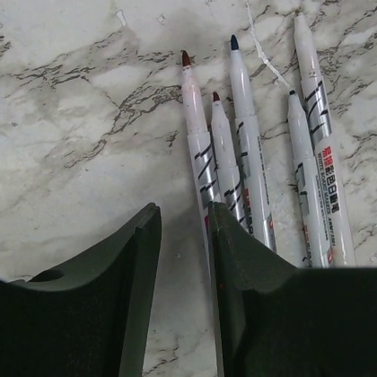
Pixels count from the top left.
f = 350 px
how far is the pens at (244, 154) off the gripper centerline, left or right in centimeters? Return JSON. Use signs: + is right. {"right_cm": 2.7}
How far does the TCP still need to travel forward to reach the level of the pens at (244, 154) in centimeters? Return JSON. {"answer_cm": 2.3}
